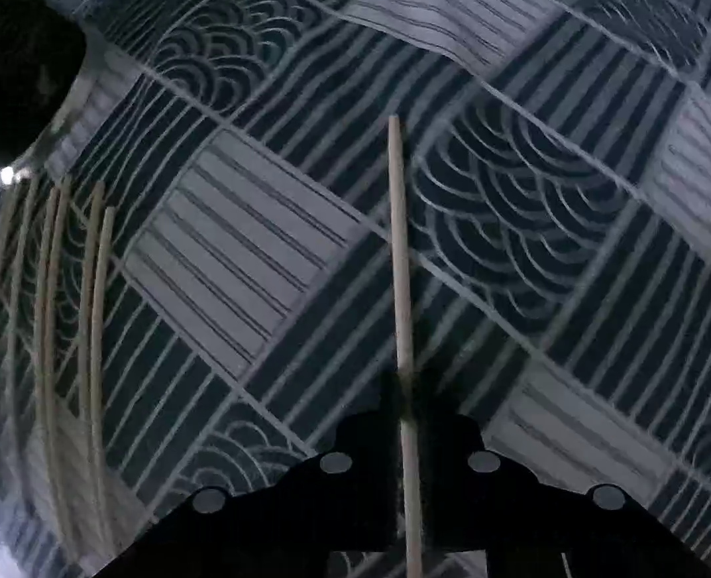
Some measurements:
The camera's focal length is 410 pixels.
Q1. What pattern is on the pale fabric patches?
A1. Thin dark stripes

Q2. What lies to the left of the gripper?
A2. Several thin, pale sticks lie to the left of the gripper.

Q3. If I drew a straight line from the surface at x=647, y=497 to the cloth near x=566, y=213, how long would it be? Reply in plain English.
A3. Between the surface at x=647, y=497 and the cloth near x=566, y=213, the distance is 112 millimetres.

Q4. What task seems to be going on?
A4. The gripper seems to be picking up or placing thin sticks that look like chopsticks.

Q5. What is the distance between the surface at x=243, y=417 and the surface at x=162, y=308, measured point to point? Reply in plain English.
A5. Measured point to point, the surface at x=243, y=417 and the surface at x=162, y=308 are 53 millimetres apart.

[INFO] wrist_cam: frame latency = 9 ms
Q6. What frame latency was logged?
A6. The logged frame latency was 9 ms.

